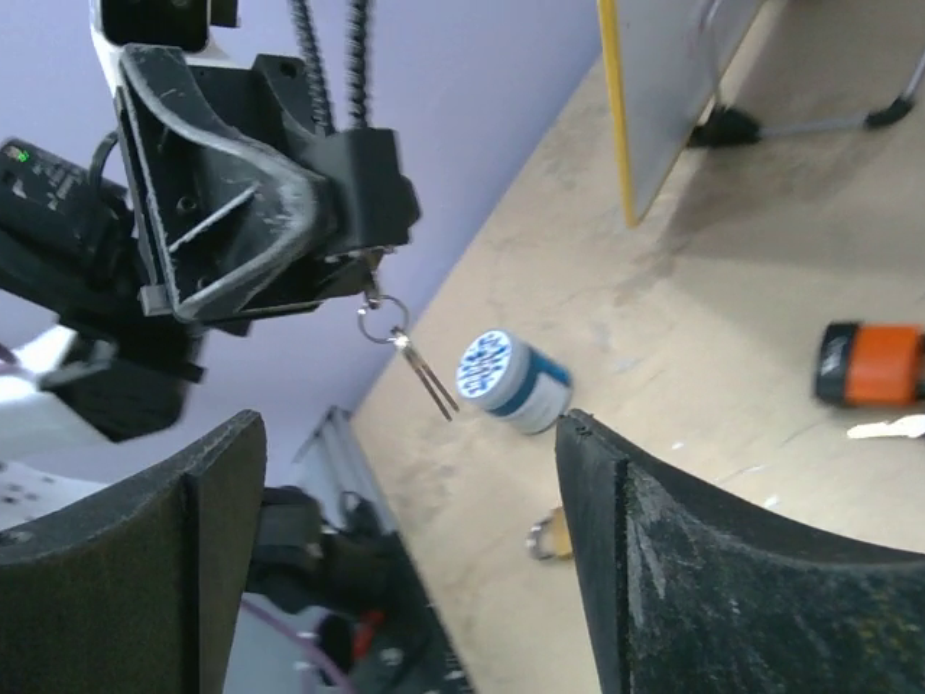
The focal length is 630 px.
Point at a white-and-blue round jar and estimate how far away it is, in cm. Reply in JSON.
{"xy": [515, 383], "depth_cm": 47.5}
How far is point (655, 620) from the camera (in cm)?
8.6
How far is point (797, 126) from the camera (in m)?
0.443
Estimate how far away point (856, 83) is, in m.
0.422
